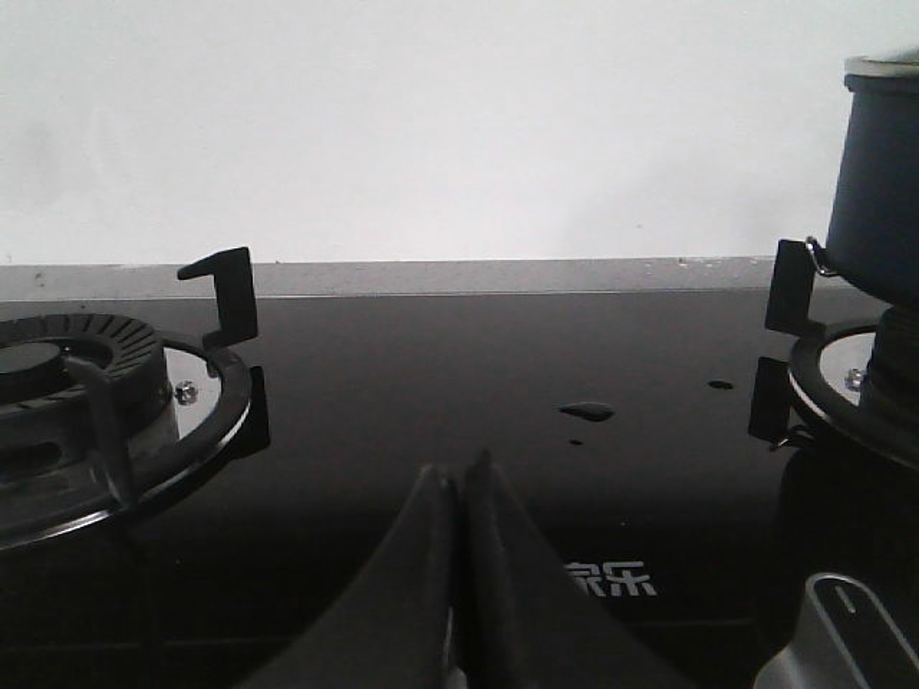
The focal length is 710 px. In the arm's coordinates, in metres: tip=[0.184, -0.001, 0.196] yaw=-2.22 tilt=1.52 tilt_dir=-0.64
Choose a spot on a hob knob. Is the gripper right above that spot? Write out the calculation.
Hob knob: at (840, 648)
Spot straight below the gripper: below the picture
Error right in the picture ~ 0.092 m
Error up in the picture ~ 0.030 m
Picture right, in the arm's axes = (cos(yaw), sin(yaw)) = (cos(-2.22), sin(-2.22)) = (-0.605, -0.797)
Picture up, in the arm's axes = (-sin(yaw), cos(yaw)) = (0.797, -0.605)
Move = error right * picture right + error up * picture up = 0.092 * (-0.605, -0.797) + 0.030 * (0.797, -0.605) = (-0.032, -0.091) m
Target = tip + move = (0.184, -0.001) + (-0.032, -0.091) = (0.152, -0.092) m
Length of the move = sqrt((-0.032)**2 + (-0.091)**2) = 0.096 m
Lined up (within 0.02 m)? 0.096 >= 0.02, so no
